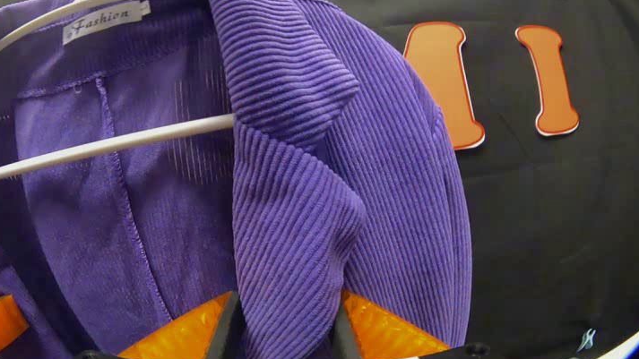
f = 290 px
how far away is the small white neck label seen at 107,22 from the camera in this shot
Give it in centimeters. 10.8 centimeters.
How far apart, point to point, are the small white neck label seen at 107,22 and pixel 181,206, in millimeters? 133 millimeters.
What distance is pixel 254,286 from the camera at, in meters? 0.115 meters.
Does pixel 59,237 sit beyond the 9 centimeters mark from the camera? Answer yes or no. Yes.
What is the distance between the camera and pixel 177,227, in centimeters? 14.7 centimeters.
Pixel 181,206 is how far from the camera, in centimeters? 14.6 centimeters.
